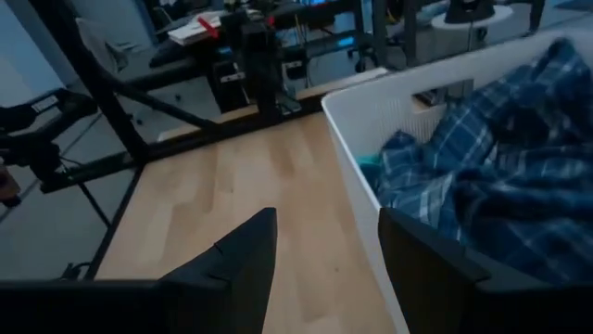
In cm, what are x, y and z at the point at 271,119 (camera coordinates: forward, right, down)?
(82.2, -7.4, -13.4)

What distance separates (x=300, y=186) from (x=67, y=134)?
0.786m

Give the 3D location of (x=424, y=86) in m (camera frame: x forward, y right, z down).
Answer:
(0.381, 0.161, -0.104)

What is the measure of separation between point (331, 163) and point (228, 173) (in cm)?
23.6

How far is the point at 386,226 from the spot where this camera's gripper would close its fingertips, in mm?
22

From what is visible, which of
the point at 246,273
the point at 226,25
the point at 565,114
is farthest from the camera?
the point at 226,25

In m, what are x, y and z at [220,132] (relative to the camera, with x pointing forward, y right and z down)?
(0.831, -0.219, -0.100)

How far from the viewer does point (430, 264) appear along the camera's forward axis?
7.1 centimetres

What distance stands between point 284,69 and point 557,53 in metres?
0.451

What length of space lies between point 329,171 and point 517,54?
35.5cm

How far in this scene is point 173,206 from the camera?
0.629 metres

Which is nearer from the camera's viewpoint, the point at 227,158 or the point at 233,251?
the point at 233,251

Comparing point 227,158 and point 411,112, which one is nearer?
point 411,112

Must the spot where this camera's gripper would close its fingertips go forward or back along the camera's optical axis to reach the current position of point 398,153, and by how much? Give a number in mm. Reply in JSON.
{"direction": "forward", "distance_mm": 276}

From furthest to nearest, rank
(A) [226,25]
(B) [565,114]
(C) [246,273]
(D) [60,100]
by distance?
(D) [60,100] → (A) [226,25] → (B) [565,114] → (C) [246,273]

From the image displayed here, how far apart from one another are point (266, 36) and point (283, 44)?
2.24 inches

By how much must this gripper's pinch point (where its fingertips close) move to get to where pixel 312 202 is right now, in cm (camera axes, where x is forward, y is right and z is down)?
(43.8, 1.5, 4.4)

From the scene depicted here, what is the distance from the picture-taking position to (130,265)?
0.515 meters

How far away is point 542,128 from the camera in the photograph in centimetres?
33.5

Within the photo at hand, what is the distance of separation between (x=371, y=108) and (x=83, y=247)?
59.8 centimetres

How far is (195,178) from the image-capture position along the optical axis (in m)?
0.700

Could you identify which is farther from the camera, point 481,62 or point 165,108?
point 165,108

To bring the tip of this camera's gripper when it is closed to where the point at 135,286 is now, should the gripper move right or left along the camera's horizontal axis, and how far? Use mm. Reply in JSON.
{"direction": "left", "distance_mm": 30}

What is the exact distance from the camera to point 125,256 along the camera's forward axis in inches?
21.06

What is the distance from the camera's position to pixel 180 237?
0.547 meters

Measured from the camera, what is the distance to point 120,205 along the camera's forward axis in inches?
26.50

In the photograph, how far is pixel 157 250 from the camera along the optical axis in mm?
532
